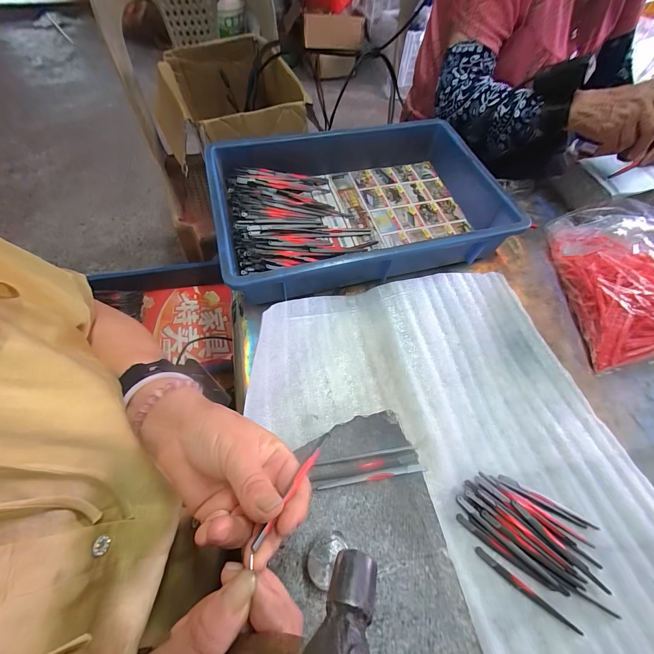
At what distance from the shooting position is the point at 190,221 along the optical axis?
0.73 meters

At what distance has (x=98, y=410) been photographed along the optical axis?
20.5 centimetres

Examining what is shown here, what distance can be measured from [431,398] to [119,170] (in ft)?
5.76

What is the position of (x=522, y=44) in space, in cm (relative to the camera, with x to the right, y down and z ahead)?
(36.0, -52.0, 53.9)

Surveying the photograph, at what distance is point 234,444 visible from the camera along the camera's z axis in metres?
0.21

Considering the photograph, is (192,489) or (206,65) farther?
(206,65)

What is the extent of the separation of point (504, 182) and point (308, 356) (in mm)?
523

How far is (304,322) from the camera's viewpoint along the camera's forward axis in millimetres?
370

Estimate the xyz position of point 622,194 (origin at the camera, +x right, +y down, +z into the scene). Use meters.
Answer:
(0.508, -0.228, 0.503)

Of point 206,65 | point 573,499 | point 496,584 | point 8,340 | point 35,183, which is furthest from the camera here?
point 35,183

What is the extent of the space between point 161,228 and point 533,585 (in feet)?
4.92

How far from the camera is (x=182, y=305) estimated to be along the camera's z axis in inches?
29.55

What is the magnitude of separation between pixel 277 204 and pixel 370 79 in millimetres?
2003

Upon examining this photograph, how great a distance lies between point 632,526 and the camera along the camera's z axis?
0.31m

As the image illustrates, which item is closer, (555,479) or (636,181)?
(555,479)

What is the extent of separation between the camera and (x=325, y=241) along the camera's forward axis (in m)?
0.45

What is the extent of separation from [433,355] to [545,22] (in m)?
0.65

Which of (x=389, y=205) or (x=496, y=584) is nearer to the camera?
(x=496, y=584)

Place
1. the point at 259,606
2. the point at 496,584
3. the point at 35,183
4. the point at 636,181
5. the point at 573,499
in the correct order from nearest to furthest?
1. the point at 259,606
2. the point at 496,584
3. the point at 573,499
4. the point at 636,181
5. the point at 35,183

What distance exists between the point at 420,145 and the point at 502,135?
0.15 m

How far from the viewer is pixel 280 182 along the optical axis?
1.643 feet

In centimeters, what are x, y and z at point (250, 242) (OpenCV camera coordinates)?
(-10.5, -11.6, 40.4)

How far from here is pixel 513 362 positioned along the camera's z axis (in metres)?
0.40
